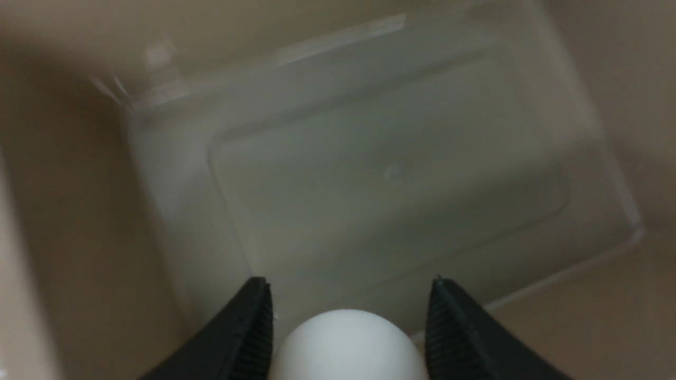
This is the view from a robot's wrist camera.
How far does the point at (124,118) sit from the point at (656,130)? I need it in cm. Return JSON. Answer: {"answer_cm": 26.4}
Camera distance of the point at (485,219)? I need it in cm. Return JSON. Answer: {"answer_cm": 25.4}
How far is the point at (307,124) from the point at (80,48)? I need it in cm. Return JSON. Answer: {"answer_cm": 10.5}
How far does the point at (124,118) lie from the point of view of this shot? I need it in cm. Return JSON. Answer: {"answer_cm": 23.0}
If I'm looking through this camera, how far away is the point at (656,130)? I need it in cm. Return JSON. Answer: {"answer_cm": 24.3}
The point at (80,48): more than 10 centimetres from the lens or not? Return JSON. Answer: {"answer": true}
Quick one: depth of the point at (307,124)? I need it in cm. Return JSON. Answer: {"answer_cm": 24.6}
